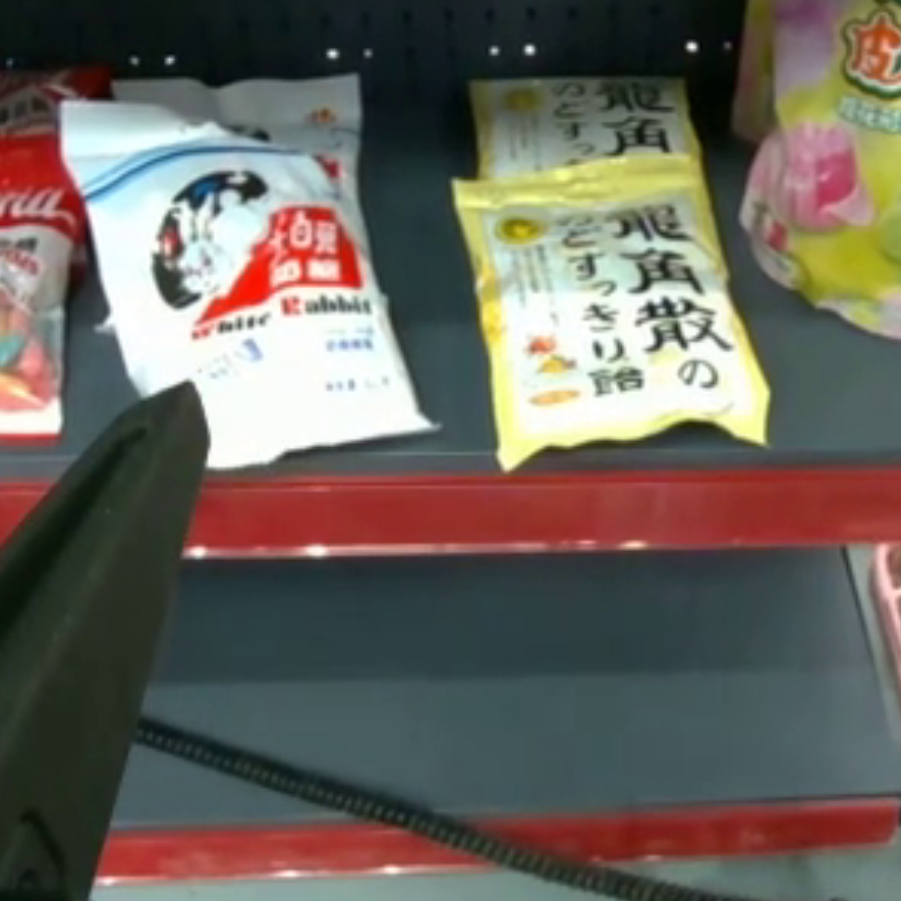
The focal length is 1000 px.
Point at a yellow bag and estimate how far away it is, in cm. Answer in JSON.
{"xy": [618, 343], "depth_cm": 46.9}
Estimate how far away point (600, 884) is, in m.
0.728
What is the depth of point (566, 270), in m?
0.493
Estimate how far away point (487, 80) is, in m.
0.602
